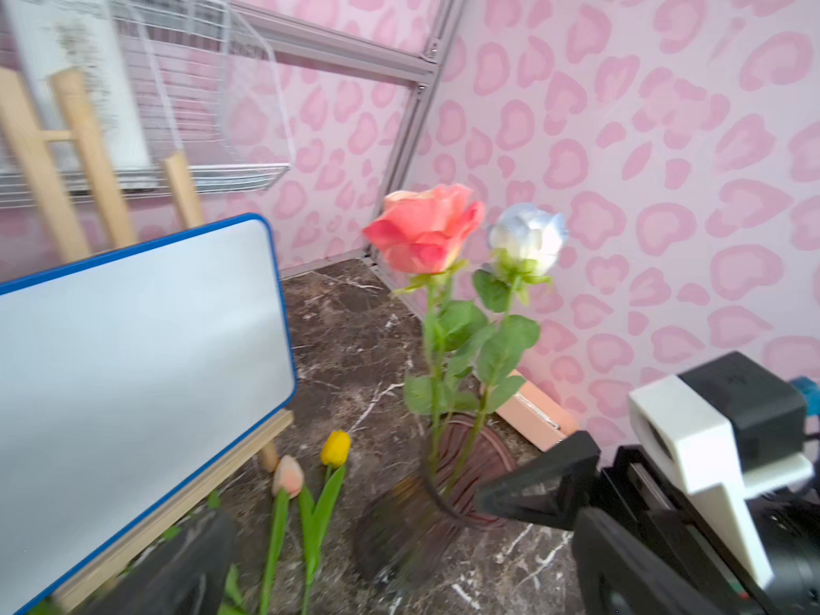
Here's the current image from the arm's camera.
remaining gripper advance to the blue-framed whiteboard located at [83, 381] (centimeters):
14.9
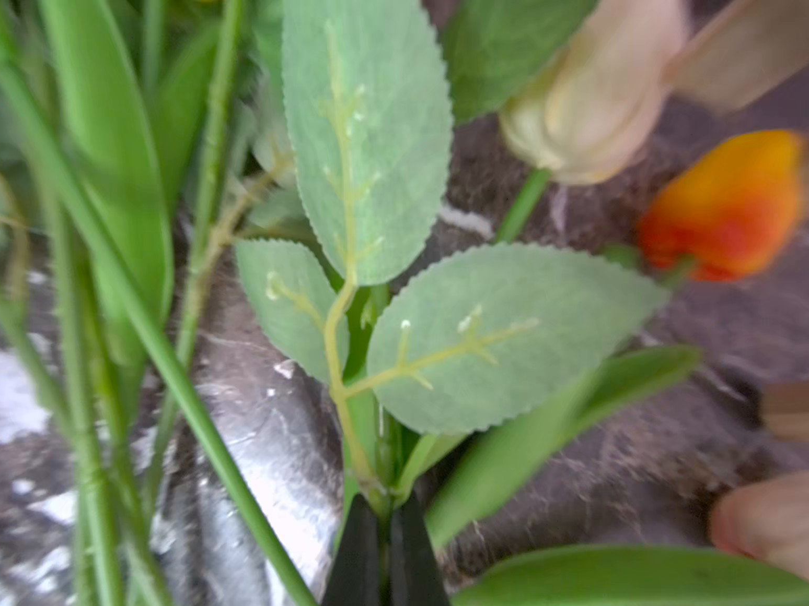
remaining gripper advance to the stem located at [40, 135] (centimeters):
2.8
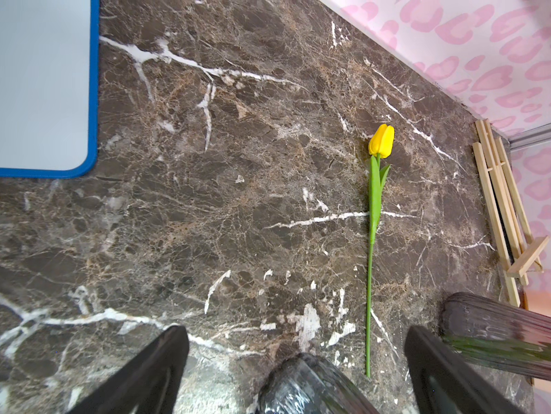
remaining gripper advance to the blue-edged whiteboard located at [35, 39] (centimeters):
15.8
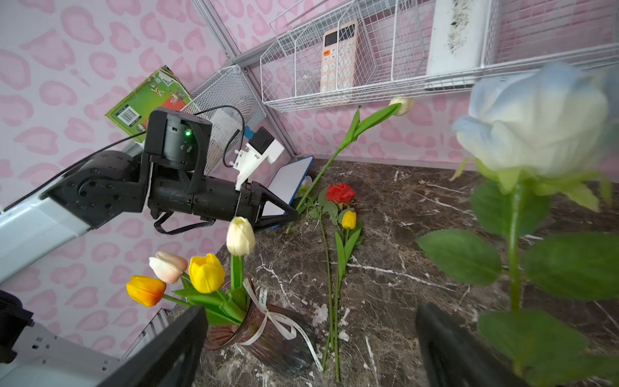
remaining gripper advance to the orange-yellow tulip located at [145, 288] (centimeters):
13.2
